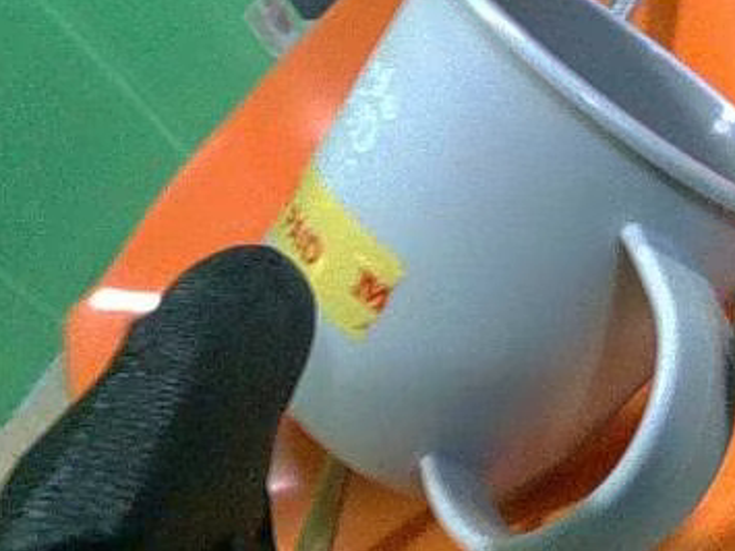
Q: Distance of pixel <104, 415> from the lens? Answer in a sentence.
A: From where the picture was taken, pixel <104, 415> is about 6.8 cm away.
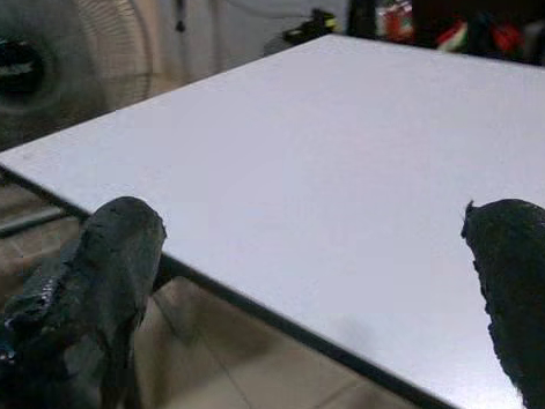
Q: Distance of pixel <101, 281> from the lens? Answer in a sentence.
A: From where the picture was taken, pixel <101, 281> is about 7.4 cm away.
